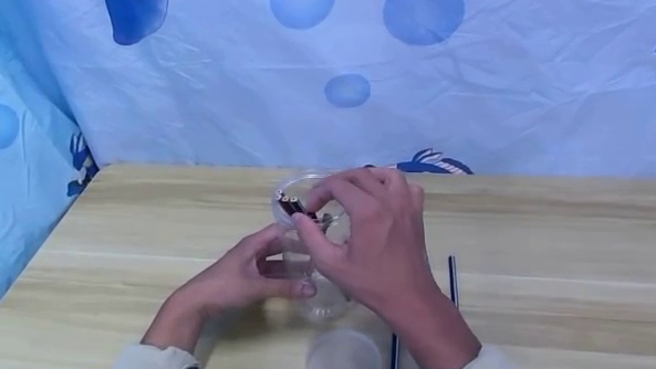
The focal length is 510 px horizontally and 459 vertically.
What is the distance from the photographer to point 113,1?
57.9 centimetres

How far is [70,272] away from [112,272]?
52 millimetres

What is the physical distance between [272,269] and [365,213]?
0.730ft

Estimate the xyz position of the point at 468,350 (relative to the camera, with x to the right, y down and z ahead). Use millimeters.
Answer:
(97, 127, 366)

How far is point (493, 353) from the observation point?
14.62 inches

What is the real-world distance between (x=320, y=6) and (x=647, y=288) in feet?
1.601

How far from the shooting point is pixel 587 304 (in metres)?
0.542

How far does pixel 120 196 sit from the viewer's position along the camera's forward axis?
0.734 meters

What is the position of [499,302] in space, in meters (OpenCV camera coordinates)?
(0.180, 0.137, 0.552)

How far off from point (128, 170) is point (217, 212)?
0.181 meters

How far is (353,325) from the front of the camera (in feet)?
1.820

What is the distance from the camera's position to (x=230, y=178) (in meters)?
0.741

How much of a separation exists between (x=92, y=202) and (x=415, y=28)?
20.24 inches

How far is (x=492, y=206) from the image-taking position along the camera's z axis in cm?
66.0

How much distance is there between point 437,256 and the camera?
60.1 cm

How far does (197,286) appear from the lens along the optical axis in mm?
485

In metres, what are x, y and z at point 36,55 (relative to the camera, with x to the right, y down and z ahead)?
(-0.405, -0.199, 0.700)
